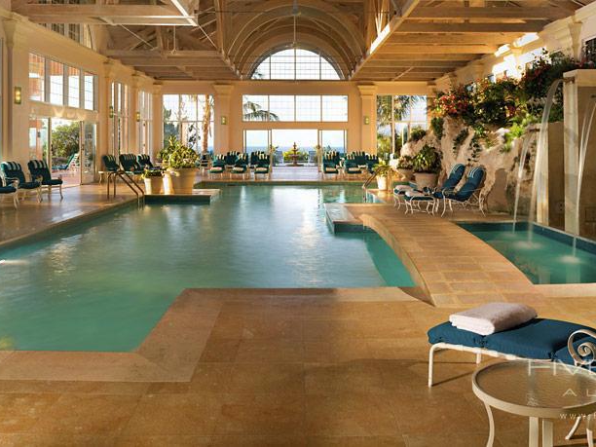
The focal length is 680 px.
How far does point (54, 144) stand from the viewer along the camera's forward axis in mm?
17337

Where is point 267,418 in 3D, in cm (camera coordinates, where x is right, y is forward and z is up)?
(-12, 273, -78)

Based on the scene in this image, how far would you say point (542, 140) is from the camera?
29.7 feet

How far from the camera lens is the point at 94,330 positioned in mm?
4809

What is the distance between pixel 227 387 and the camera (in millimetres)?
3091

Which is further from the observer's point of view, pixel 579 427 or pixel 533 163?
pixel 533 163

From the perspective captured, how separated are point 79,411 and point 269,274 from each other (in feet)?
13.8

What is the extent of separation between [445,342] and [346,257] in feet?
15.7

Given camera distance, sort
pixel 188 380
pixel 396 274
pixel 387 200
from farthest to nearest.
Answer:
pixel 387 200, pixel 396 274, pixel 188 380

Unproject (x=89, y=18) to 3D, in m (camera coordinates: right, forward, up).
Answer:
(-4.02, 13.17, 3.95)

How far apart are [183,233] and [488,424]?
7.57 m

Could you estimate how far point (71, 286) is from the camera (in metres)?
6.23

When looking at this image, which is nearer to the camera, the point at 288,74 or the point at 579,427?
the point at 579,427

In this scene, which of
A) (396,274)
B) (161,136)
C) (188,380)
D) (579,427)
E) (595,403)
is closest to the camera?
(595,403)

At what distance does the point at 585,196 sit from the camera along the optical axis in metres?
8.27

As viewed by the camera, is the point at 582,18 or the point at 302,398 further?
the point at 582,18

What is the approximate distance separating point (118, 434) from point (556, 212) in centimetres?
777

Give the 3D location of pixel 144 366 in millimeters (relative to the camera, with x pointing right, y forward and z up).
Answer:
(-757, 3376, -707)

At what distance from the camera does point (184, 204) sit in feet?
45.9

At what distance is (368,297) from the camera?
15.9ft

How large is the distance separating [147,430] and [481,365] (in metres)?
1.69

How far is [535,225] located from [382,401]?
7.09m

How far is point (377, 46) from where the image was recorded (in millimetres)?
16170
